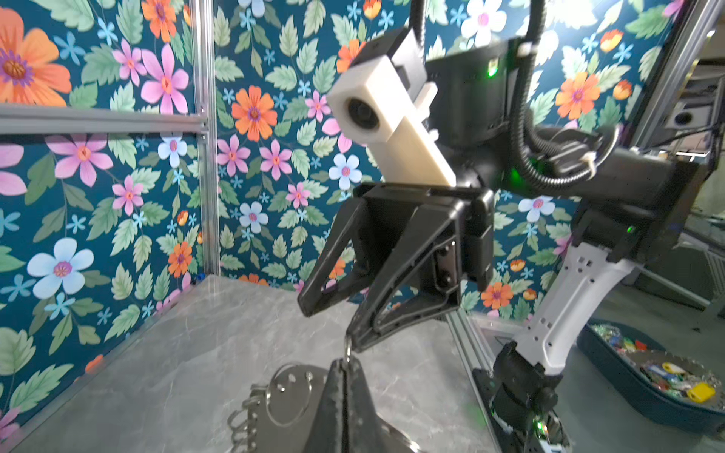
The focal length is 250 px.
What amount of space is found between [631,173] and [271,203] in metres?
0.692

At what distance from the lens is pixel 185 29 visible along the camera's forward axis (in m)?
0.562

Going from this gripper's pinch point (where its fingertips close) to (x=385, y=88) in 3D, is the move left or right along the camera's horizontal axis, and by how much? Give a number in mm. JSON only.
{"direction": "right", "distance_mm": 18}

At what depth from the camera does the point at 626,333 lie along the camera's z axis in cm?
69.4

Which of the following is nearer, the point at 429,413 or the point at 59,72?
the point at 59,72

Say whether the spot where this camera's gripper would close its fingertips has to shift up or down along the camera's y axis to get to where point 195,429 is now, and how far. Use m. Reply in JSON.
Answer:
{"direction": "down", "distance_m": 0.238}

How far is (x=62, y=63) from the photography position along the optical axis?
0.359 m

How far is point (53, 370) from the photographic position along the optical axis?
0.407 meters

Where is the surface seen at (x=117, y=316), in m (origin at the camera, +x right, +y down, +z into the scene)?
(-0.460, 0.163, 0.508)

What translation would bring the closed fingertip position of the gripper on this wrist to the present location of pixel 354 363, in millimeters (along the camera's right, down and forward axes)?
(3, -7, -6)

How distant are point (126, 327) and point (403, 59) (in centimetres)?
69.5

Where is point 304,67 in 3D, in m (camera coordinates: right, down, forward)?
(-0.104, -0.362, 0.606)

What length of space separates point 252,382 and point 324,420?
490 mm

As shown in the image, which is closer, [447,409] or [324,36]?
[447,409]

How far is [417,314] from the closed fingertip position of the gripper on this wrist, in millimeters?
63

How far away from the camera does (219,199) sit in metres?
0.738

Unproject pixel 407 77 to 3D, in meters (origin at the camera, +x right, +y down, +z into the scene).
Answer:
(0.030, -0.071, 0.127)

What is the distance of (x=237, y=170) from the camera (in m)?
0.704

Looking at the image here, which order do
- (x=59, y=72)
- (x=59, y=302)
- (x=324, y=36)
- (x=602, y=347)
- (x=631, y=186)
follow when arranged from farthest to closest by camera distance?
(x=602, y=347), (x=324, y=36), (x=59, y=302), (x=59, y=72), (x=631, y=186)

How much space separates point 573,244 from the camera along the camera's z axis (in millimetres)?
369

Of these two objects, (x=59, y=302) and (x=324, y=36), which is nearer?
(x=59, y=302)

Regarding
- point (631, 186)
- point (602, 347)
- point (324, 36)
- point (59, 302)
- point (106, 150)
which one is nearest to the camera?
point (631, 186)

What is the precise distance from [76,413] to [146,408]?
93 millimetres

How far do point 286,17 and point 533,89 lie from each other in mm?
580

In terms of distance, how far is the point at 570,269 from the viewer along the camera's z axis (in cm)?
37.2

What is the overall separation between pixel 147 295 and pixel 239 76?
53.0cm

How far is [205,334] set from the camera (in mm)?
553
